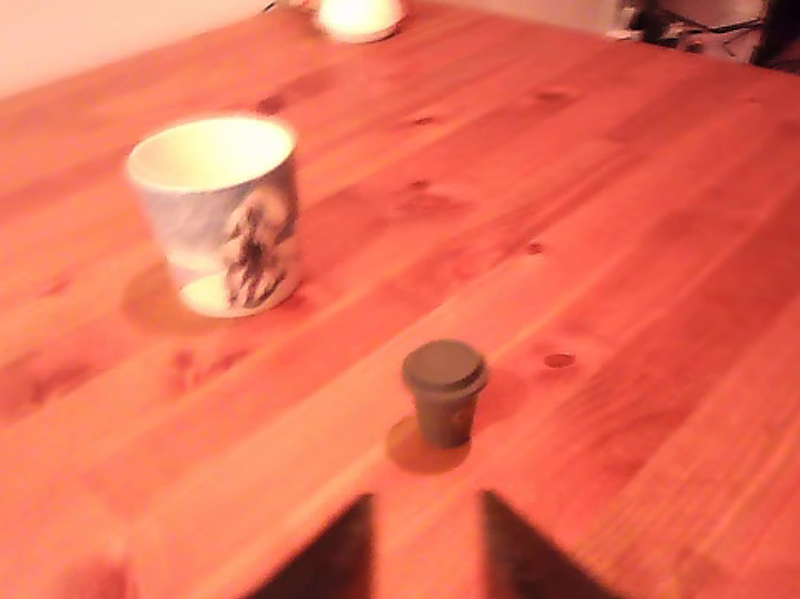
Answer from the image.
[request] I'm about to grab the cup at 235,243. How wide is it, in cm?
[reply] 7.5 centimetres
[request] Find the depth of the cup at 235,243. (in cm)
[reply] 37.8 centimetres
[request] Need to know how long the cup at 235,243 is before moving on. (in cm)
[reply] 11.0 centimetres
